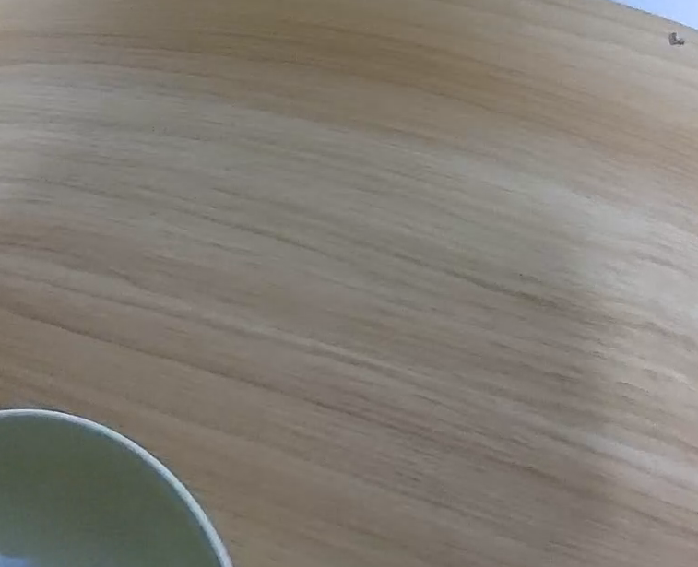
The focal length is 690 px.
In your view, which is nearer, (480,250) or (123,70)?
(480,250)

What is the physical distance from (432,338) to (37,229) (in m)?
0.155

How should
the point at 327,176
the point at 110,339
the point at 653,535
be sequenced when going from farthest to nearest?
1. the point at 327,176
2. the point at 110,339
3. the point at 653,535

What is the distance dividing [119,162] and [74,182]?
0.065ft

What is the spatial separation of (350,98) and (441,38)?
54mm

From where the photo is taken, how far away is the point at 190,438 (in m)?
0.203

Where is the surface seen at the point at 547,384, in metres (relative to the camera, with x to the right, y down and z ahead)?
(0.061, 0.029, 0.206)

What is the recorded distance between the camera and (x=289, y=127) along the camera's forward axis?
0.265 metres

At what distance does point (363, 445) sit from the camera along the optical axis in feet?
0.654

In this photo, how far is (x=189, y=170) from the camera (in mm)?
258

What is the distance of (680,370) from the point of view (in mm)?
207

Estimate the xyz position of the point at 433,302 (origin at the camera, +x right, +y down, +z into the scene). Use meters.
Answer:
(0.027, 0.006, 0.222)

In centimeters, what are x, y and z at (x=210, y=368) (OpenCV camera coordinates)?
(-4.4, 2.6, 21.5)

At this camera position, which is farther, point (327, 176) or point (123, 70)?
point (123, 70)

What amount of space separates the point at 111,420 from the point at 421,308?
0.106 m

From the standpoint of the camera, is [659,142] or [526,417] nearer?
[526,417]

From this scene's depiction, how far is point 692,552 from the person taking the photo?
0.177 meters

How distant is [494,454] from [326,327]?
0.065m

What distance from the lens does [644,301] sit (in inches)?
8.64

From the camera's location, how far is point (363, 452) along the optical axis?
0.198 m

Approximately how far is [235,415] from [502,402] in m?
0.082

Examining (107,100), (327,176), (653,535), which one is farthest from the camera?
(107,100)

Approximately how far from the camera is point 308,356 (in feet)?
0.705
